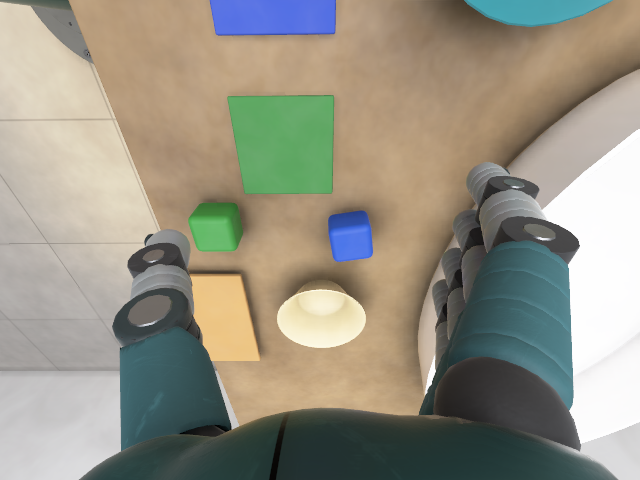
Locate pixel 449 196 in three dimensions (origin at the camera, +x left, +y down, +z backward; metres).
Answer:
(-0.163, -0.055, -0.352)

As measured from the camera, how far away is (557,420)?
0.122ft

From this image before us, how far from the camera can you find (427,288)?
0.444m

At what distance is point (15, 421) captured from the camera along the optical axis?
1.860 metres

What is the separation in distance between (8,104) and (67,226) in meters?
0.557

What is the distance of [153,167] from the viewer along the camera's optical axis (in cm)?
33.2

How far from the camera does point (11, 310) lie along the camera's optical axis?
1754 mm

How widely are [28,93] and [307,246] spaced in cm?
137.7

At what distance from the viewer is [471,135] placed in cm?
30.9

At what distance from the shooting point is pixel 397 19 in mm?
251

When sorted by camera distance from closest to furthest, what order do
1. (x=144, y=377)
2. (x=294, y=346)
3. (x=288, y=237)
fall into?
(x=144, y=377), (x=288, y=237), (x=294, y=346)

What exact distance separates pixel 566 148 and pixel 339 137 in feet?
0.697

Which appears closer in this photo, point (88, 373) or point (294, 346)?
point (294, 346)

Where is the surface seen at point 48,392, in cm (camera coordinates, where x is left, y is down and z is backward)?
(195.4, 109.8, -201.4)

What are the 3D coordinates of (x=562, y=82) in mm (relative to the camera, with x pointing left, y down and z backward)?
(-242, -157, -279)

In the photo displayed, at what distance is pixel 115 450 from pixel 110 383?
1.656 feet

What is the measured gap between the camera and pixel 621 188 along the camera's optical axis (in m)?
0.333

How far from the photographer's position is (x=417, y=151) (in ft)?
1.048

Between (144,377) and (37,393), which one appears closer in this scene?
(144,377)

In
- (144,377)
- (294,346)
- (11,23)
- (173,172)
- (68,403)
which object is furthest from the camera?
(68,403)

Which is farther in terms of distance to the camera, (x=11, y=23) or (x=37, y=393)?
(x=37, y=393)

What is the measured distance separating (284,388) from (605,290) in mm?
610

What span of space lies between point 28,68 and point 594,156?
5.198 ft
